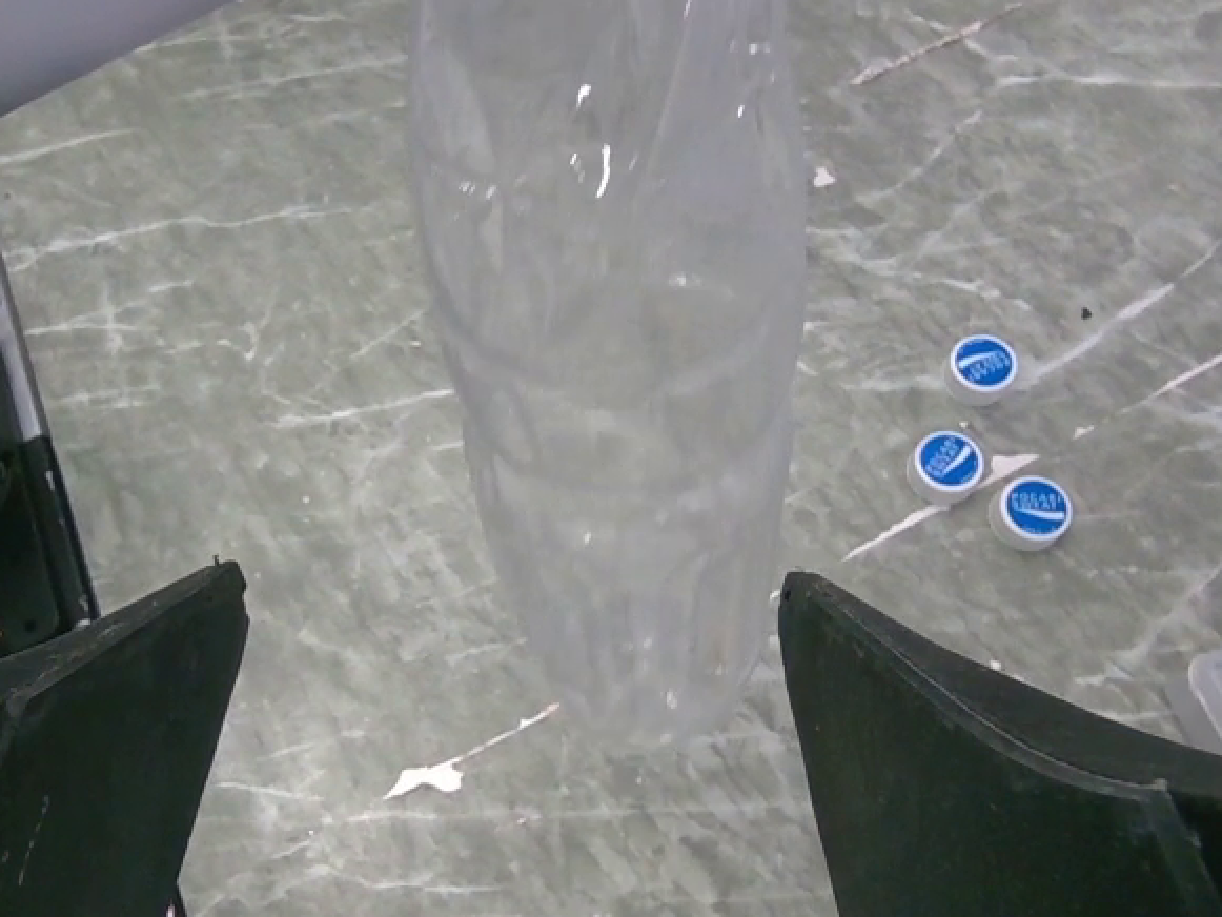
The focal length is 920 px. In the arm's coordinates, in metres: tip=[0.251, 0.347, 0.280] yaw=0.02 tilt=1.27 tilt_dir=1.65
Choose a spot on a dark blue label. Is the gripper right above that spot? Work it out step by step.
Dark blue label: pixel (981, 354)
Where the gripper would land: (633, 757)
Offset right in the image ≈ 0.168 m
Offset up in the image ≈ 0.175 m
Image right, in the arm's axes = (cos(yaw), sin(yaw)) = (cos(0.02), sin(0.02)) = (1.000, 0.020)
Image up, in the arm's axes = (-sin(yaw), cos(yaw)) = (-0.020, 1.000)
Move = offset right · image right + offset up · image up = 0.168 · (1.000, 0.020) + 0.175 · (-0.020, 1.000) = (0.165, 0.178) m
Goal = tip + move = (0.251, 0.347) + (0.165, 0.178) = (0.416, 0.525) m
Distance to move = √(0.165² + 0.178²) = 0.243 m
Lined up (within 0.02 m)? 0.243 ≥ 0.02, so no
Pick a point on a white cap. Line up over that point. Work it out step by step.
White cap: pixel (943, 470)
Where the gripper would land: (633, 757)
Offset right in the image ≈ 0.142 m
Offset up in the image ≈ 0.119 m
Image right, in the arm's axes = (cos(yaw), sin(yaw)) = (cos(0.02), sin(0.02)) = (1.000, 0.020)
Image up, in the arm's axes = (-sin(yaw), cos(yaw)) = (-0.020, 1.000)
Move = offset right · image right + offset up · image up = 0.142 · (1.000, 0.020) + 0.119 · (-0.020, 1.000) = (0.140, 0.122) m
Goal = tip + move = (0.251, 0.347) + (0.140, 0.122) = (0.391, 0.469) m
Distance to move = √(0.140² + 0.122²) = 0.186 m
Already lined up (within 0.02 m)? 0.186 ≥ 0.02, so no
